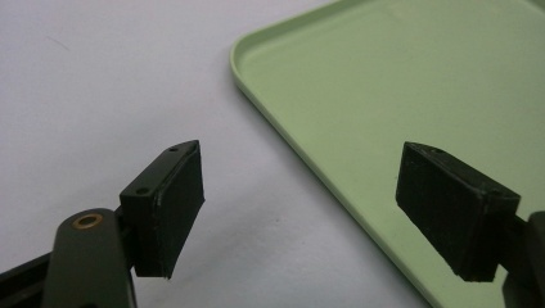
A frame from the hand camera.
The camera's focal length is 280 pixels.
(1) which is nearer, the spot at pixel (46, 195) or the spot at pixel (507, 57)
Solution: the spot at pixel (46, 195)
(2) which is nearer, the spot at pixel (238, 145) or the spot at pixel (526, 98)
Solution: the spot at pixel (238, 145)
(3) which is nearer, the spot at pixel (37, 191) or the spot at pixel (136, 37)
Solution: the spot at pixel (37, 191)
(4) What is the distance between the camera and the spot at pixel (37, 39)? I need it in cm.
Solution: ~19.3 cm
